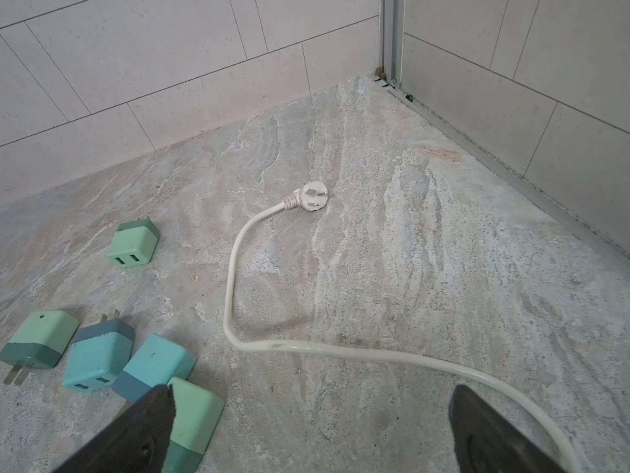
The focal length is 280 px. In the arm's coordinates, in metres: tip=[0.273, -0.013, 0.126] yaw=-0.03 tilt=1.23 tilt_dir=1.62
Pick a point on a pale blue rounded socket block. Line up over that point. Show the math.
Pale blue rounded socket block: at (98, 354)
Going straight down, the gripper lands at: (341, 461)
Offset right in the picture ~ -0.190 m
Offset up in the picture ~ 0.069 m
Picture right, in the arm's axes = (cos(yaw), sin(yaw)) = (cos(-0.03), sin(-0.03)) = (1.000, -0.030)
Picture up, in the arm's axes = (-sin(yaw), cos(yaw)) = (0.030, 1.000)
Move = offset right * picture right + offset up * picture up = -0.190 * (1.000, -0.030) + 0.069 * (0.030, 1.000) = (-0.188, 0.075) m
New position = tip + move = (0.273, -0.013) + (-0.188, 0.075) = (0.085, 0.062) m
Distance to move = sqrt((-0.188)**2 + 0.075**2) = 0.202 m
Lined up already (within 0.02 m)? 0.202 >= 0.02, so no
